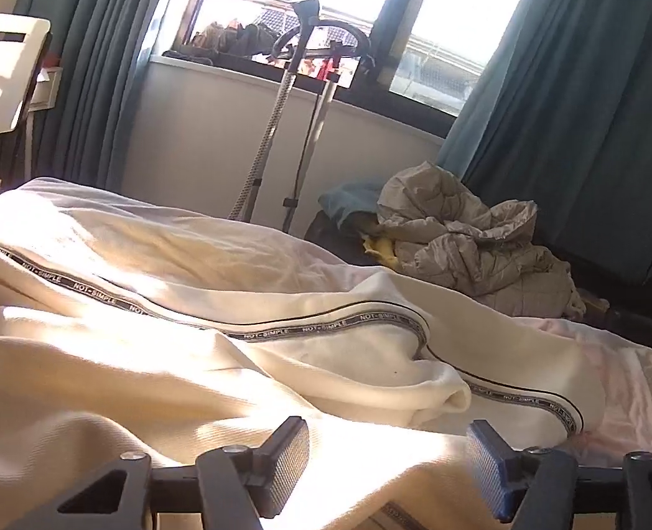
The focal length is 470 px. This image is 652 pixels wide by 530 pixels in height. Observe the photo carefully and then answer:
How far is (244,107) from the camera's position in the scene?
169.8cm

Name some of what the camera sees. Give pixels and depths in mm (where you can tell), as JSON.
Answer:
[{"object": "grey crumpled duvet", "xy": [473, 250], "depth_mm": 1309}, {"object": "cream garment", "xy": [156, 349]}]

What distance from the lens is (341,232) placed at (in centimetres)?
150.2

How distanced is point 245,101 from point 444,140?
2.554ft

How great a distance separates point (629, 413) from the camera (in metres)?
0.607

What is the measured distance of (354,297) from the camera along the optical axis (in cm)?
44.5

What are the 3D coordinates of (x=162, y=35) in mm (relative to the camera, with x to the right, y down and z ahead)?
(-669, -920, 1620)

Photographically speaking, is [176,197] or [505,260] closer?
[505,260]

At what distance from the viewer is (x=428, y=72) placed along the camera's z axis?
178.9 cm

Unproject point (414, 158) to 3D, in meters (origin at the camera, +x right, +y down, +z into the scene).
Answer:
(0.331, -0.414, 1.754)

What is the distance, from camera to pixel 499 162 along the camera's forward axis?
1.674 metres

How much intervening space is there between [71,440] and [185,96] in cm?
171.2

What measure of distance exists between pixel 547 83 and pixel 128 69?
5.166 feet

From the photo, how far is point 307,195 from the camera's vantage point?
1.746 metres

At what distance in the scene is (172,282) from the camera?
0.495 meters

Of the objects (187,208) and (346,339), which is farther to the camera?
(187,208)

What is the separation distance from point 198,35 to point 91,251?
1.661m

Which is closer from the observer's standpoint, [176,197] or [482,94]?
[482,94]
